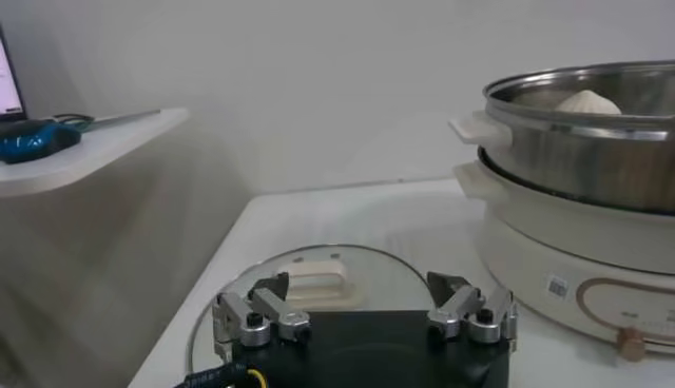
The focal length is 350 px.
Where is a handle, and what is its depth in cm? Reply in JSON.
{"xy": [479, 130], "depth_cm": 34.0}
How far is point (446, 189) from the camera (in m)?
0.671
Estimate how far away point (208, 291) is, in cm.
47.2
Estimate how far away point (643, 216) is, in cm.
25.3
